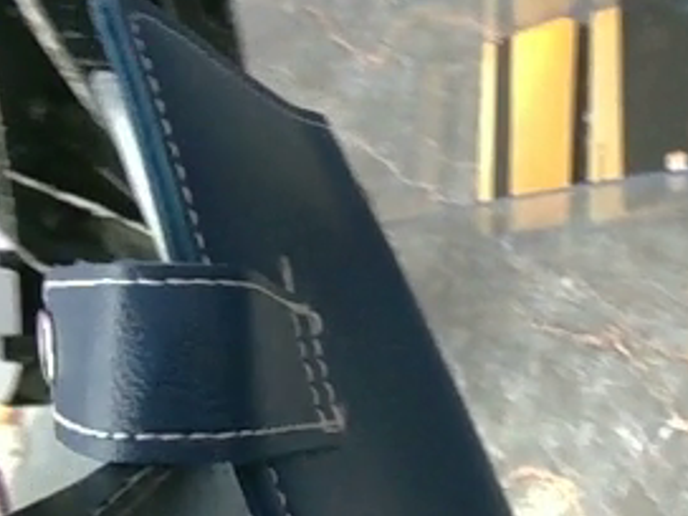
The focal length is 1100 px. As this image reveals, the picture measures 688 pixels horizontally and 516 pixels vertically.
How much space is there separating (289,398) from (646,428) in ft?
1.00

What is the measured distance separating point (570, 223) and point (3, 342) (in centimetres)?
27.3

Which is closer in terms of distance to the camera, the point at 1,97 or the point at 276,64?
the point at 1,97

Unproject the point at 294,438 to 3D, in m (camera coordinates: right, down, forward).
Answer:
(-0.005, 0.021, 0.127)

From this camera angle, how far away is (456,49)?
1.734 feet

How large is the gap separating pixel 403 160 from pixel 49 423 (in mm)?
507

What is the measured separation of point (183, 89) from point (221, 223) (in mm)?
20

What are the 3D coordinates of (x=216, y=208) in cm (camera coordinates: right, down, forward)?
(-1.5, -0.6, 14.0)

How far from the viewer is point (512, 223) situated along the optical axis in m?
0.48

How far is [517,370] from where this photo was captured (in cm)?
47.0

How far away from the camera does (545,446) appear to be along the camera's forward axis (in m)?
0.45

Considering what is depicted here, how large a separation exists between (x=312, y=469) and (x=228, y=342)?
0.061 ft

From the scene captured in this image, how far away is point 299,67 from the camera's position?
25.94 inches

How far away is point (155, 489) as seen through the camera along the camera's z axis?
113mm

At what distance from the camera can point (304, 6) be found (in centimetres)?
65.8

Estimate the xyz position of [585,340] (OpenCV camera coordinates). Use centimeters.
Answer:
(9.9, 3.4, 43.6)

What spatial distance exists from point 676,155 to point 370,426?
0.27 metres

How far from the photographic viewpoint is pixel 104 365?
0.395ft

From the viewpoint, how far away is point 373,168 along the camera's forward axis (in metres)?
0.58
